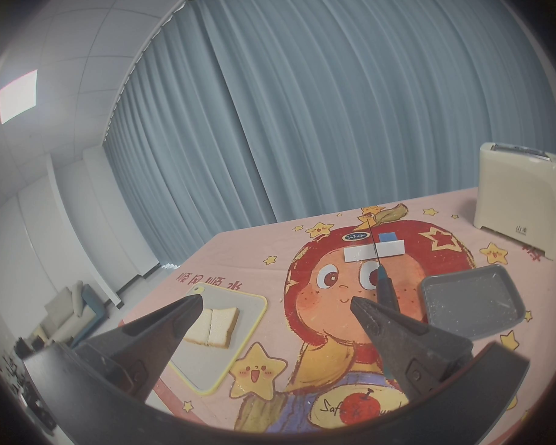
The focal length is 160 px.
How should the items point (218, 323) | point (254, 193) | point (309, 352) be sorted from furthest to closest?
point (254, 193)
point (218, 323)
point (309, 352)

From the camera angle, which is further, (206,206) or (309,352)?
(206,206)

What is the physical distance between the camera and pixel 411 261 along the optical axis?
0.733 feet

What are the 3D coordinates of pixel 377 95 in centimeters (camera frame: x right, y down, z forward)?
(52.3, -66.6, 60.2)

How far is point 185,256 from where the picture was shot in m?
2.138

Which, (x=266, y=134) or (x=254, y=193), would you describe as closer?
(x=266, y=134)

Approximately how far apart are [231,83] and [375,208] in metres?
1.127

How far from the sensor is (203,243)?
1.777 metres

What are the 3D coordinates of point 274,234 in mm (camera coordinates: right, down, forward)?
(-12, 39, 533)

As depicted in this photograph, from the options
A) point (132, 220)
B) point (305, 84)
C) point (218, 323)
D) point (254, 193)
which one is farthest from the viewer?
point (132, 220)

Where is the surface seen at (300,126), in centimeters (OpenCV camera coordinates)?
(13.8, -58.1, 86.3)

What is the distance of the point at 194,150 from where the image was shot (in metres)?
1.226

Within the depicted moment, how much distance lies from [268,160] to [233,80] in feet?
1.986

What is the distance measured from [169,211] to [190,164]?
2.846 feet

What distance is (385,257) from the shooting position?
259 mm

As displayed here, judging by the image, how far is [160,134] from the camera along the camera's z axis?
1254mm

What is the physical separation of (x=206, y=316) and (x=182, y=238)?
6.651 feet

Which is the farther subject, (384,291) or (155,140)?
(155,140)

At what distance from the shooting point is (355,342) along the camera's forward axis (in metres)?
0.158

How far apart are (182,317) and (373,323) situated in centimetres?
10.6

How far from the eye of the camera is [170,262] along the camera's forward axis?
2.519m

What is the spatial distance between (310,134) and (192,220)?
1509 mm

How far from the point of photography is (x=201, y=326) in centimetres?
24.4
